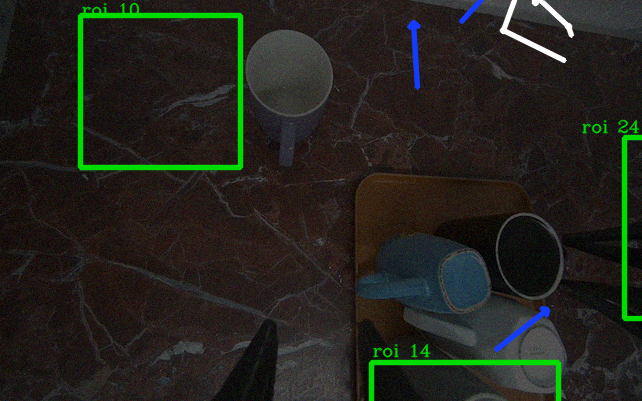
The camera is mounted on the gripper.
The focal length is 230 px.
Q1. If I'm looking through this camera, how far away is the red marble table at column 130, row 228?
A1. It's 0.264 m away.

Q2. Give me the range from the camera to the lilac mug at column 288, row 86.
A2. About 0.309 m from the camera.

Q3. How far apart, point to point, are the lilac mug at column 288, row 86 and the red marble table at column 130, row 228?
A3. Estimated: 0.248 m.

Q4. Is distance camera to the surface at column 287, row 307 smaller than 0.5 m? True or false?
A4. true

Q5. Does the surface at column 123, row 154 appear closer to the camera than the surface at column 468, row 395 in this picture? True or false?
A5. false

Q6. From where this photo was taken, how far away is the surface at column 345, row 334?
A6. Approximately 0.289 m.

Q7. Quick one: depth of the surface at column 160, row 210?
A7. 0.272 m.

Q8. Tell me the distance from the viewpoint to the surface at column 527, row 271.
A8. Roughly 0.248 m.

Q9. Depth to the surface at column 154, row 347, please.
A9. Around 0.252 m.

